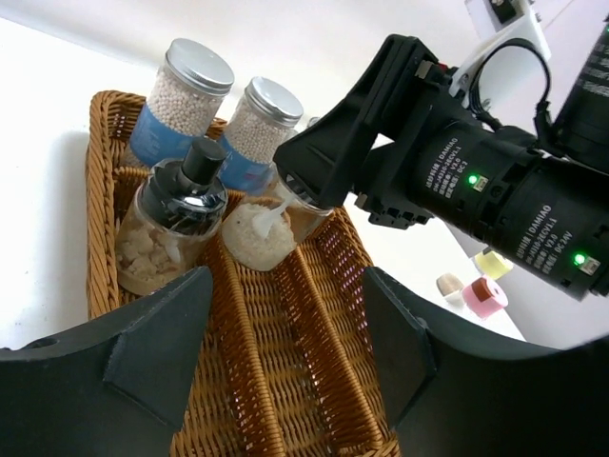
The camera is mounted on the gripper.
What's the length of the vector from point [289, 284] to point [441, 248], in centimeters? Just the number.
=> 45
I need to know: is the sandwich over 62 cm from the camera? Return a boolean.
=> Not in this picture.
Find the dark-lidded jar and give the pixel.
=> [176, 224]
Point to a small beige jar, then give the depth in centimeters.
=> [447, 284], 61 cm
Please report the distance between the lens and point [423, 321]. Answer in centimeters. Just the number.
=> 9
